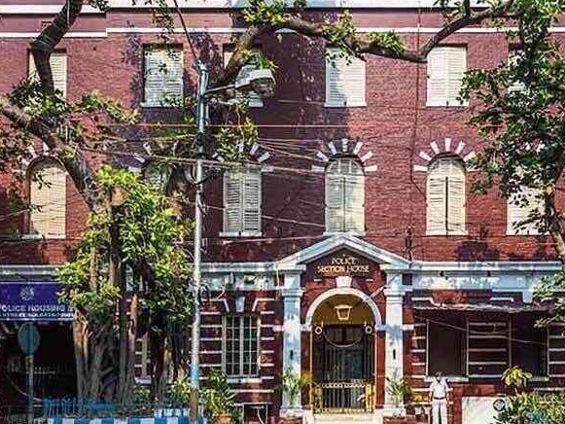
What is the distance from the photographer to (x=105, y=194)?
72.4ft

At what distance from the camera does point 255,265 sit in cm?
2943

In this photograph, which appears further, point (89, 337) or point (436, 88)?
point (436, 88)

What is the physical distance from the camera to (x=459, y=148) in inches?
1158

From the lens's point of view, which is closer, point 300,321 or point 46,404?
point 46,404

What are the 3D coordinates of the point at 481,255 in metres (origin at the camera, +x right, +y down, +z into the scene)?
(5.65, 1.23, 29.12)

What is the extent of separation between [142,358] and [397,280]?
7564mm

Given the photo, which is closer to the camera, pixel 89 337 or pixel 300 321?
pixel 89 337

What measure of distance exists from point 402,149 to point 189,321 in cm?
876

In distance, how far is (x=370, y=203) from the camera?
29.7 meters

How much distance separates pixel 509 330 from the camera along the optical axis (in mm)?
28907

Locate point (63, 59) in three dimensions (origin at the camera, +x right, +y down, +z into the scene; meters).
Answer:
(-6.45, -4.50, 30.98)

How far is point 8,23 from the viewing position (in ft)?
101

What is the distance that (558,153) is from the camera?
76.8ft

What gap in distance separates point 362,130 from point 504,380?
26.6 ft

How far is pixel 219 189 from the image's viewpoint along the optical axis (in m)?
30.0

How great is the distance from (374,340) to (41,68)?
1181 cm

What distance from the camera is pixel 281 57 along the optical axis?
29889 mm

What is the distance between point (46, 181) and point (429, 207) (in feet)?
36.8

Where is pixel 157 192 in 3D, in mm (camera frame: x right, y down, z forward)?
(-2721, -434, 22697)

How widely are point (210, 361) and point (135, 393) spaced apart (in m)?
5.51
